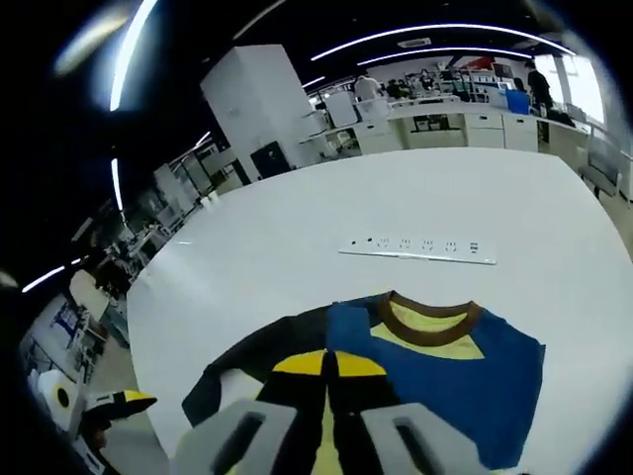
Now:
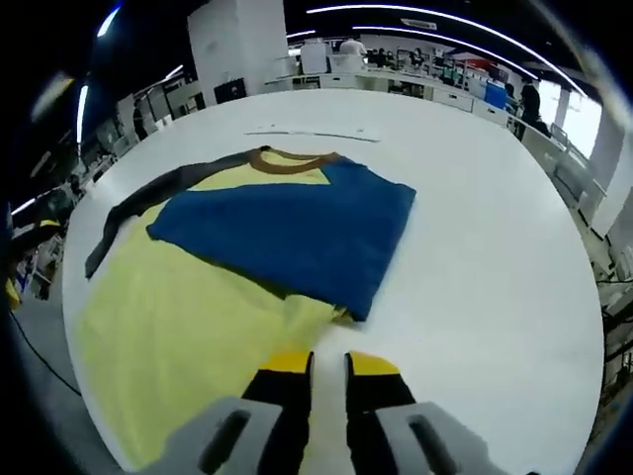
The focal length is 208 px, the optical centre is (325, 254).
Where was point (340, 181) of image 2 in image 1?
[491, 350]
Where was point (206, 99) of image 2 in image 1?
[244, 165]
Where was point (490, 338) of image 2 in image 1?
out of view
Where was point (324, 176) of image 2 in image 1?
[476, 346]
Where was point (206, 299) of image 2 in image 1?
out of view
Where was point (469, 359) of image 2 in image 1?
out of view
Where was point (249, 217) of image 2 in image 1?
hidden
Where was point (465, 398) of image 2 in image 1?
out of view
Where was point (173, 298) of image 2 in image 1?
out of view
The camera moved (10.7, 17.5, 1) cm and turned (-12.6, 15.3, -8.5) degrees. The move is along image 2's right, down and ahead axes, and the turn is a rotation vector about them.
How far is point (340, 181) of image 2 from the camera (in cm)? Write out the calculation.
In image 1: (491, 350)
Lens distortion: too large to triangulate
Depth ~ 22.4 cm
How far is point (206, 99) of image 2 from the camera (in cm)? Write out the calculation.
In image 1: (244, 165)
Lens distortion: too large to triangulate
Depth ~ 194.8 cm
